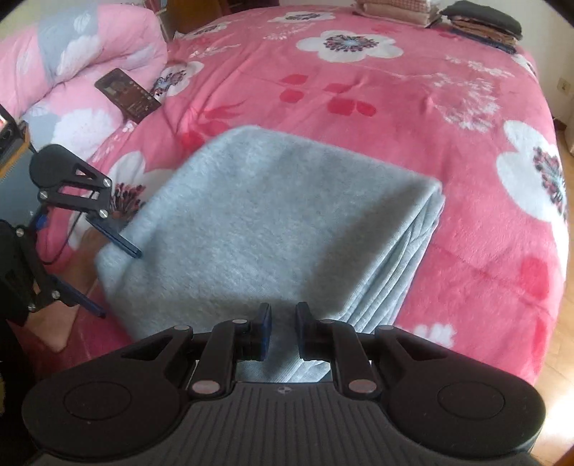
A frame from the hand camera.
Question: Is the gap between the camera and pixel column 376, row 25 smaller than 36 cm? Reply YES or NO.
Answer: NO

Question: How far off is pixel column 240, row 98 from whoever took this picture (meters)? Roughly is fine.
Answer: 0.39 m

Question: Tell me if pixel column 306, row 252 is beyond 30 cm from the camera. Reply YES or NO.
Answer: NO

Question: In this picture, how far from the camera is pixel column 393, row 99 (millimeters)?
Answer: 321 mm

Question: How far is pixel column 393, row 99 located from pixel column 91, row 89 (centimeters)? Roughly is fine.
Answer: 57 cm

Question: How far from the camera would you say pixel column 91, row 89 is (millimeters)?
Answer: 371 mm

